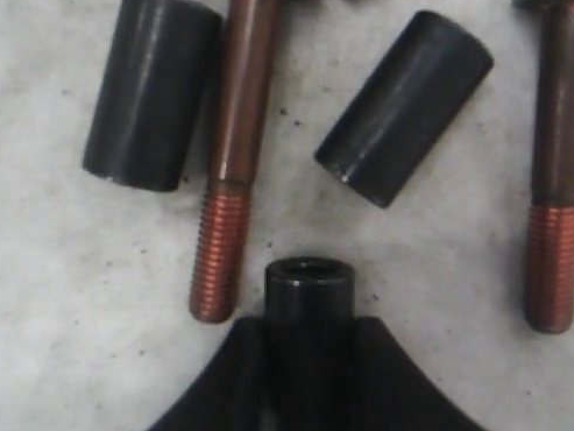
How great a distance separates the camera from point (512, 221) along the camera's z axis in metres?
0.118

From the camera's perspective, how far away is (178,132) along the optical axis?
10.2 centimetres

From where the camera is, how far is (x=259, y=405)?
10.1cm

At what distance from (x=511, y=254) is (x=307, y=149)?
0.159 feet

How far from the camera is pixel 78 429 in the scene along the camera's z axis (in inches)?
4.90

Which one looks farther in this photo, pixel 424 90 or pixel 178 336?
pixel 178 336

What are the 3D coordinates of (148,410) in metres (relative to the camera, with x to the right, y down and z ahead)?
(-0.029, 0.041, 0.124)

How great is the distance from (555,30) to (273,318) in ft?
0.242

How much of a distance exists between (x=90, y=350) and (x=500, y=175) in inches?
3.62

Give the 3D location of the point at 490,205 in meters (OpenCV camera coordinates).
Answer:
(0.042, -0.002, 0.118)

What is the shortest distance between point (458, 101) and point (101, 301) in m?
0.080

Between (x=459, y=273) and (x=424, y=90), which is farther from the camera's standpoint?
(x=459, y=273)

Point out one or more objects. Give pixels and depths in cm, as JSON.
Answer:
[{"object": "black sleeve", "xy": [309, 297], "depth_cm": 10.4}]

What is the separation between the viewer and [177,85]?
0.099 meters

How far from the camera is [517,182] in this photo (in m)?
0.117

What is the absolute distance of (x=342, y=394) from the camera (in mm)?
108

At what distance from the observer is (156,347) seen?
0.122 m
